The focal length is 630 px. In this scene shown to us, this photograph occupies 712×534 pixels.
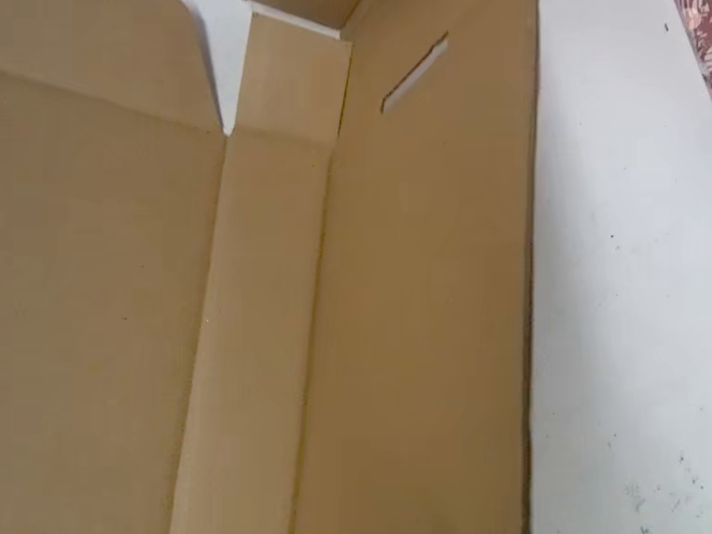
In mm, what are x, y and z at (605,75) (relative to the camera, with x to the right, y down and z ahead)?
(176, -128, 418)

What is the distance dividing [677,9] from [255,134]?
36.7 centimetres

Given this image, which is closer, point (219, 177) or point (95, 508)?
point (95, 508)

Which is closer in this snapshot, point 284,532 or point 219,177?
point 284,532

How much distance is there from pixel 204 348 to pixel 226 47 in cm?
13.1

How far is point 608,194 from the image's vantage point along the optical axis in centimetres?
39.8

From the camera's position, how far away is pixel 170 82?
307mm

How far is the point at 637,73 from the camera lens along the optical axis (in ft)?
1.42

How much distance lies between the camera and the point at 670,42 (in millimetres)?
456

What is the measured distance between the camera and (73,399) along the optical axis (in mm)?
271

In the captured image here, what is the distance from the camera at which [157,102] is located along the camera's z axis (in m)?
0.30

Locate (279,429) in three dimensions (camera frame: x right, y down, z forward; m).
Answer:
(-0.029, 0.065, 0.291)

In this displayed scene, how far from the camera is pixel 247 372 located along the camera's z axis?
292 mm

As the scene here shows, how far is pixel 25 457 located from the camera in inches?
10.36

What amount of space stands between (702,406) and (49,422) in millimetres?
371

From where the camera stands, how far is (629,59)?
43.3 centimetres

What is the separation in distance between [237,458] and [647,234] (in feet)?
0.96

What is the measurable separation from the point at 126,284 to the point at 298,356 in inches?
2.80

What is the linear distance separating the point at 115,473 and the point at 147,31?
6.72 inches

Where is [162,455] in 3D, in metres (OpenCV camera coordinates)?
(-0.069, 0.068, 0.277)
